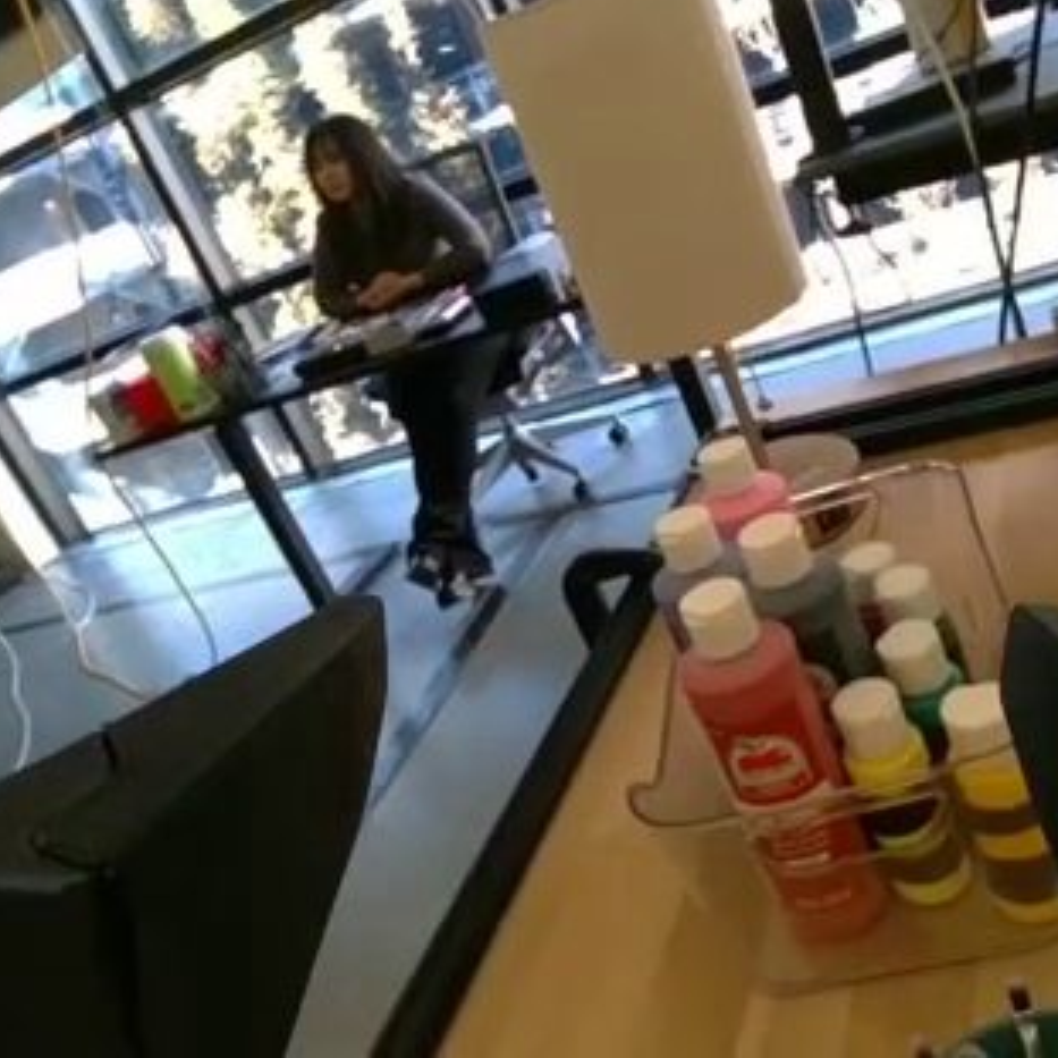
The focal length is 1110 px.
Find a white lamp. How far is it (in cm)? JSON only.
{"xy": [614, 59], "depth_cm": 68.3}
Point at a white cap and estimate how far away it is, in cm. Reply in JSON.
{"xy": [770, 542], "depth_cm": 46.9}
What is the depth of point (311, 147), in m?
2.854
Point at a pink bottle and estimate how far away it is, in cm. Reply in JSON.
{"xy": [739, 671], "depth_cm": 43.7}
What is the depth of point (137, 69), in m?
3.889
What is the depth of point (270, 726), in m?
0.079
